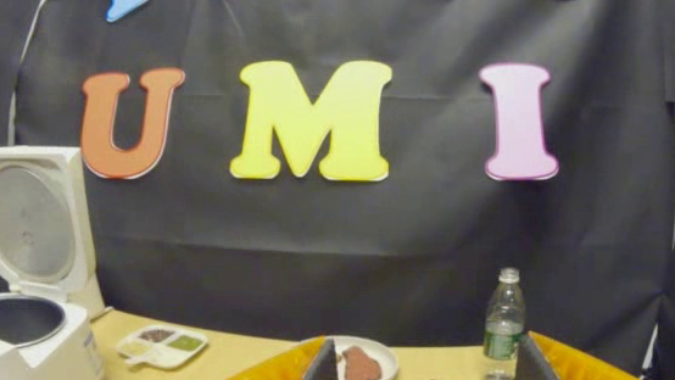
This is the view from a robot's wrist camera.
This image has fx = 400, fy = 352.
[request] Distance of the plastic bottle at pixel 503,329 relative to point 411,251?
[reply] Point 411,251 and the plastic bottle at pixel 503,329 are 12 inches apart.
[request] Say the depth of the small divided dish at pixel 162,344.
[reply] The z-distance from the camera to the small divided dish at pixel 162,344 is 25 inches.
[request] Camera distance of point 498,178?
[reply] Seen from the camera, point 498,178 lies at a depth of 30 inches.
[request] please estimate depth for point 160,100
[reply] The scene depth at point 160,100 is 34 inches.
